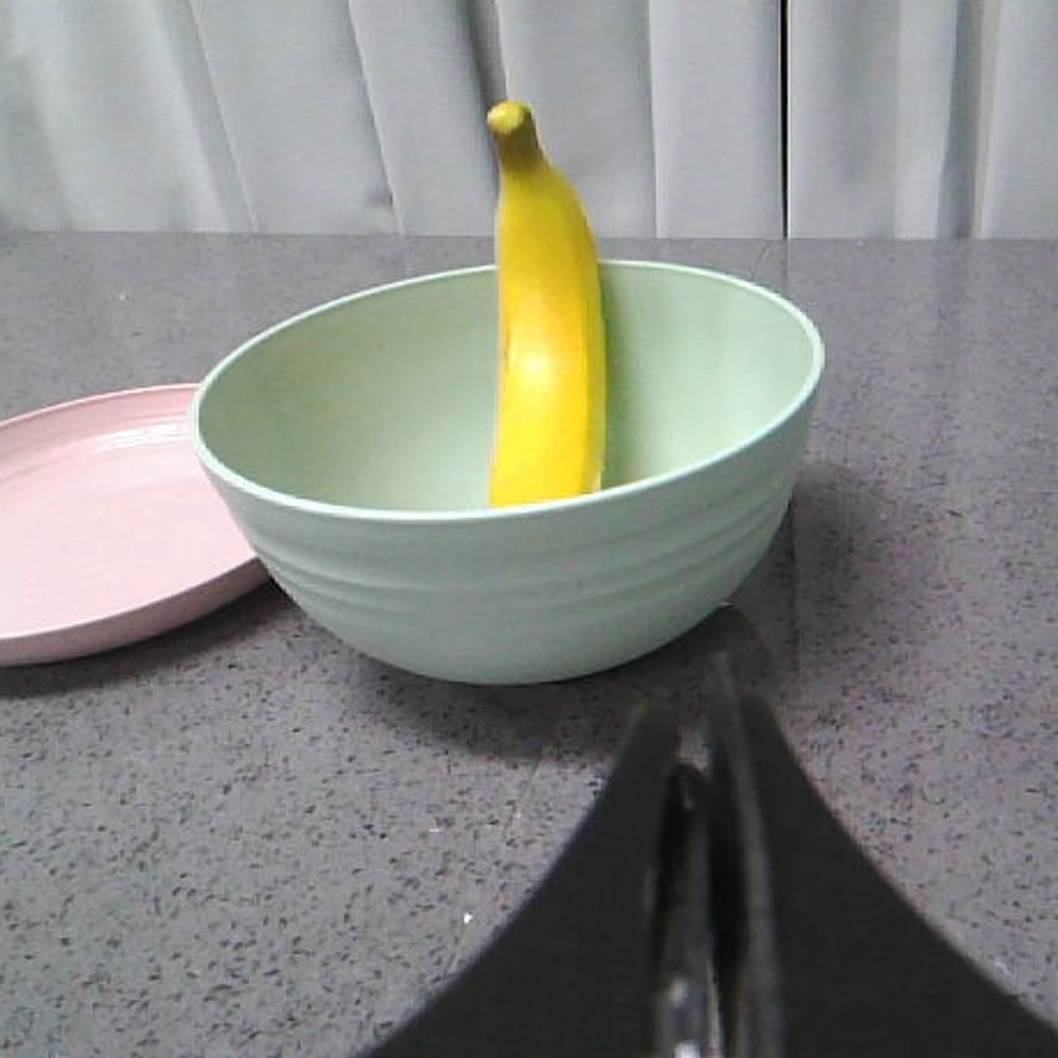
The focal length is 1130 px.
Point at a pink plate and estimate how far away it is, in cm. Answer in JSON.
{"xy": [65, 530], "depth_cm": 47.2}
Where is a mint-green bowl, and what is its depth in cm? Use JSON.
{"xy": [516, 548], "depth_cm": 28.6}
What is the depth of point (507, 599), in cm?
29.8
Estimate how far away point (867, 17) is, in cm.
69.7
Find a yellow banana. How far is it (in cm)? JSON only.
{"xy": [548, 319], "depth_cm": 40.8}
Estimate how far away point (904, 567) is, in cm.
42.1
